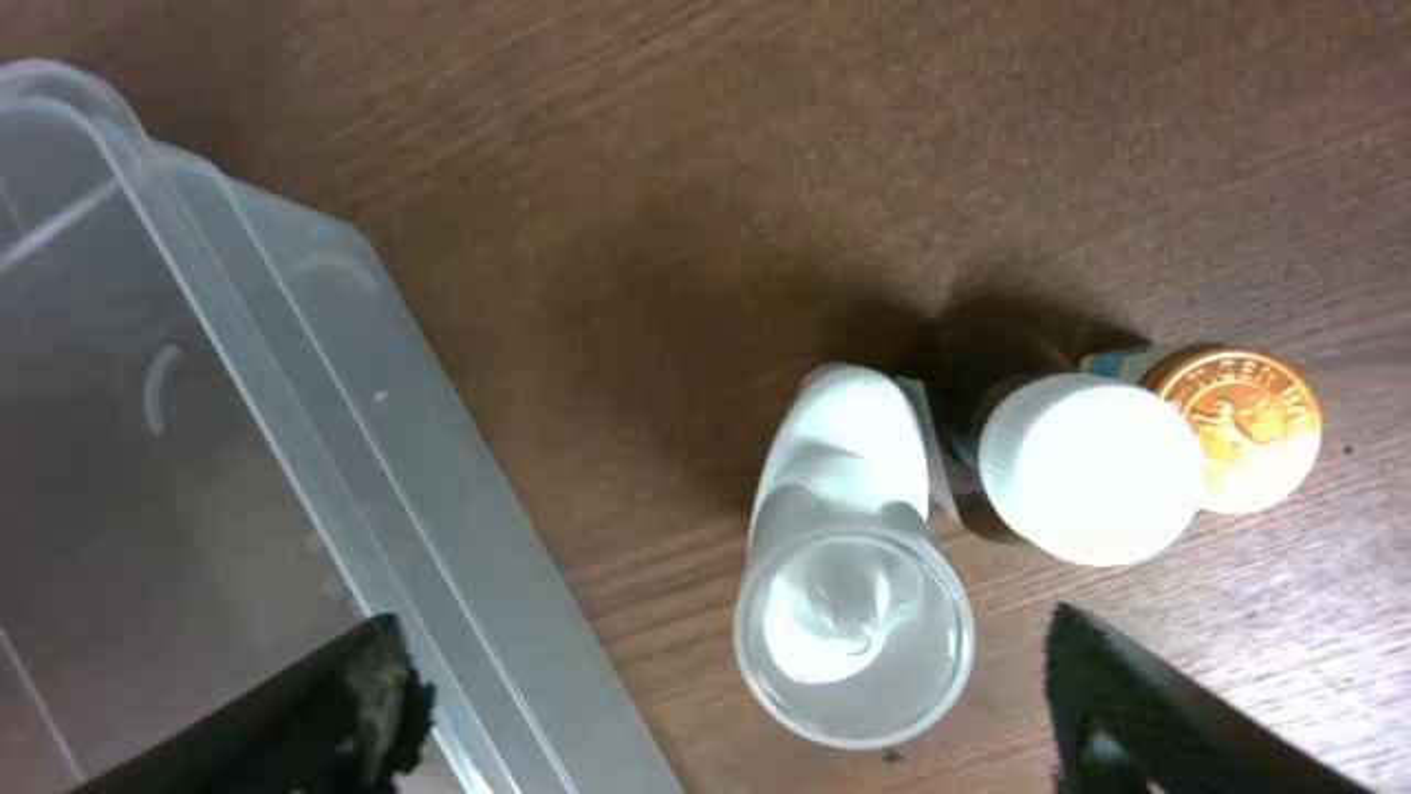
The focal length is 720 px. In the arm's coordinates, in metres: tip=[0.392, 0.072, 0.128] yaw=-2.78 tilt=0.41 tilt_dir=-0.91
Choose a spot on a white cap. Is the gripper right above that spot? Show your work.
White cap: pixel (1090, 451)
Where the gripper would land: (754, 485)
Gap right in the picture ≈ 0.058 m
Gap up in the picture ≈ 0.025 m
Picture right, in the arm's axes = (cos(yaw), sin(yaw)) = (cos(-2.78), sin(-2.78)) = (-0.935, -0.354)
Picture up, in the arm's axes = (-sin(yaw), cos(yaw)) = (0.354, -0.935)
Move = gap right × picture right + gap up × picture up = 0.058 × (-0.935, -0.354) + 0.025 × (0.354, -0.935) = (-0.045, -0.044) m
Goal = tip + move = (0.392, 0.072) + (-0.045, -0.044) = (0.347, 0.028) m
Length of the move = √((-0.045)² + (-0.044)²) = 0.063 m
Lined up (within 0.02 m)? 0.063 ≥ 0.02, so no
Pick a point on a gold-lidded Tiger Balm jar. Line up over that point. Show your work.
Gold-lidded Tiger Balm jar: pixel (1242, 398)
Where the gripper would land: (754, 485)
Gap right in the picture ≈ 0.114 m
Gap up in the picture ≈ 0.032 m
Picture right, in the arm's axes = (cos(yaw), sin(yaw)) = (cos(-2.78), sin(-2.78)) = (-0.935, -0.354)
Picture up, in the arm's axes = (-sin(yaw), cos(yaw)) = (0.354, -0.935)
Move = gap right × picture right + gap up × picture up = 0.114 × (-0.935, -0.354) + 0.032 × (0.354, -0.935) = (-0.095, -0.070) m
Goal = tip + move = (0.392, 0.072) + (-0.095, -0.070) = (0.297, 0.002) m
Length of the move = √((-0.095)² + (-0.070)²) = 0.118 m
Lined up before moving (within 0.02 m)? 0.118 ≥ 0.02, so no
